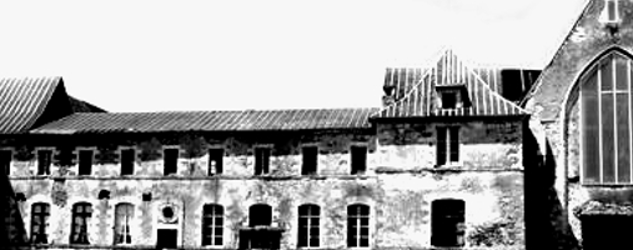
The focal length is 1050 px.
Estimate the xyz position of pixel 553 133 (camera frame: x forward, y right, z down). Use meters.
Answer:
(37.36, 8.28, 0.28)

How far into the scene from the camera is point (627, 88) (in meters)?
37.2

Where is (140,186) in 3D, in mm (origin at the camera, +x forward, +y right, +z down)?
(38728, -6530, 2297)

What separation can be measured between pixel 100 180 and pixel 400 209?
37.5ft

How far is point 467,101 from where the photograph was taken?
35904 millimetres

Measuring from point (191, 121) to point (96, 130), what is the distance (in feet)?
11.8

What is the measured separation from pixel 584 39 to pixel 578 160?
14.2 ft

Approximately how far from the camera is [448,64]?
3746cm

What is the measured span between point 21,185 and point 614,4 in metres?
22.7

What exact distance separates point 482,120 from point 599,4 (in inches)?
260

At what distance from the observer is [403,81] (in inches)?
1591

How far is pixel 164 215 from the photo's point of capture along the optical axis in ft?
126

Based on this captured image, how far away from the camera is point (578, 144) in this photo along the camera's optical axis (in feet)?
122

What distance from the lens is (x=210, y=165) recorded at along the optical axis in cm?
3854

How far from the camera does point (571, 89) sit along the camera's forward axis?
37.4 metres

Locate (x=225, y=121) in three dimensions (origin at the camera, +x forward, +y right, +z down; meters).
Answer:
(39.37, -3.42, -0.12)

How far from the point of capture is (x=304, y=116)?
39137 millimetres

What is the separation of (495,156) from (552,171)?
9.77 ft
